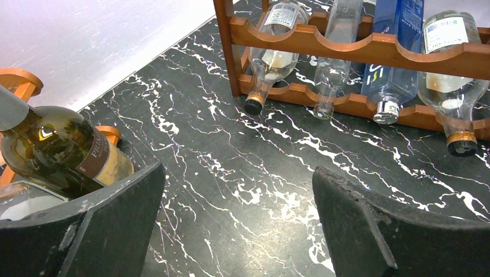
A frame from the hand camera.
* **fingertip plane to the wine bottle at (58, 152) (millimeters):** 50
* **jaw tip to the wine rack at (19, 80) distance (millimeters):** 340
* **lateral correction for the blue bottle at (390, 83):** right
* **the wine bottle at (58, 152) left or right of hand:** left
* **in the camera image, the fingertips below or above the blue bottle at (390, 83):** below
